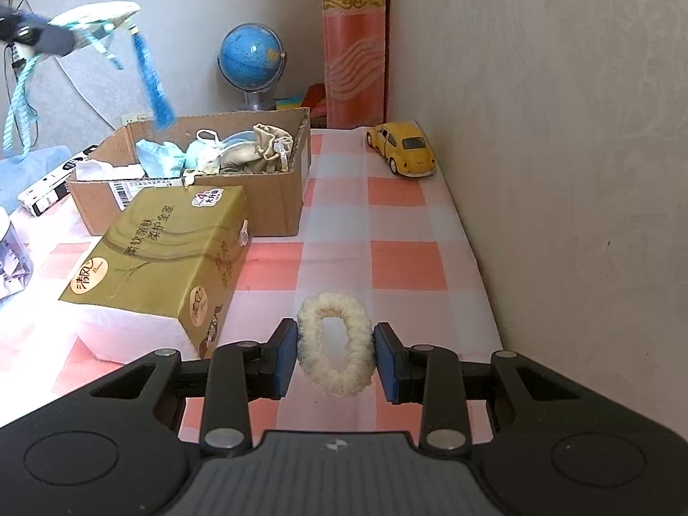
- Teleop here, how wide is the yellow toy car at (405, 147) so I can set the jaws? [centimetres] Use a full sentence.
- In reality, the yellow toy car at (405, 147) is 4.9 centimetres wide.
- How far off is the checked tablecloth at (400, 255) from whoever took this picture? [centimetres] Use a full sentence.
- The estimated depth of the checked tablecloth at (400, 255) from the camera is 29.6 centimetres.
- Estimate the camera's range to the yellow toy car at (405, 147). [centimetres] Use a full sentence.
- The estimated depth of the yellow toy car at (405, 147) from the camera is 38.6 centimetres.
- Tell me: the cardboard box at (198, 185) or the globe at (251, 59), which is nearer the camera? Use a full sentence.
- From the camera's viewpoint, the closer of the cardboard box at (198, 185) and the globe at (251, 59) is the cardboard box.
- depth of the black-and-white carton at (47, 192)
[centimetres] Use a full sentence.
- Along the camera's viewing axis, the black-and-white carton at (47, 192) is 38.1 centimetres out.
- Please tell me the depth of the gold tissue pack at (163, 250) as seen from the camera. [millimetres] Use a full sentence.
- From the lens, the gold tissue pack at (163, 250) is about 214 millimetres away.
